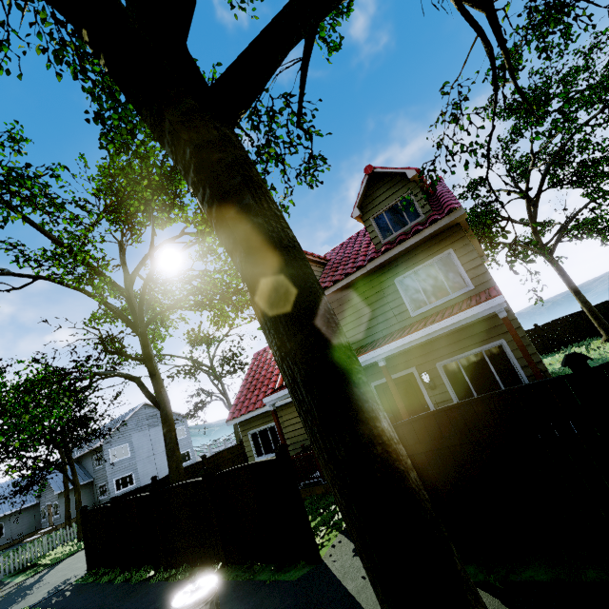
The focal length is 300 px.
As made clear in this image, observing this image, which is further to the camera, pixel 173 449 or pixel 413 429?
pixel 173 449

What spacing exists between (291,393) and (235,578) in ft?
23.8

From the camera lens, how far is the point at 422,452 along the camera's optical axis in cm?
496

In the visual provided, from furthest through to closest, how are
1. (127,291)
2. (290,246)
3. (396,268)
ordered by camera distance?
(127,291) → (396,268) → (290,246)

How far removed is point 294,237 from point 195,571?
9.65m

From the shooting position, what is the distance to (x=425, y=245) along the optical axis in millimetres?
9789

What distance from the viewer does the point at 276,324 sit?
2.09 m

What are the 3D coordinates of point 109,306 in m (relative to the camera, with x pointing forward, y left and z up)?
(15.76, 10.07, -0.12)

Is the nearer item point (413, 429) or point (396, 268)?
point (413, 429)

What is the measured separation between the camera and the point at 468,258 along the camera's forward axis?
907cm

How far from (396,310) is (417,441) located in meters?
5.76

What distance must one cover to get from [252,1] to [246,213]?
10.1m

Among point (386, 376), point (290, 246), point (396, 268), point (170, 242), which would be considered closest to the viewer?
point (290, 246)

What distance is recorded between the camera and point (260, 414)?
48.5 feet

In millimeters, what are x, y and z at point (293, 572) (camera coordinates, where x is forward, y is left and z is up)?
(6012, 216, -5288)

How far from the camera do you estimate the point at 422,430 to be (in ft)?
16.4

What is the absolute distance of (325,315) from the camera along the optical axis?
6.99 ft

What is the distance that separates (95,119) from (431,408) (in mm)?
11128

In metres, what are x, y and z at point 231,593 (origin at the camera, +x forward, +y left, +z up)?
(6.13, 1.47, -5.81)

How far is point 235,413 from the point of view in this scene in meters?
15.1

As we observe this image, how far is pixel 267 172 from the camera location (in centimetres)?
741

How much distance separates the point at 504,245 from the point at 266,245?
16818 mm

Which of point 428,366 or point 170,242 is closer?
point 428,366
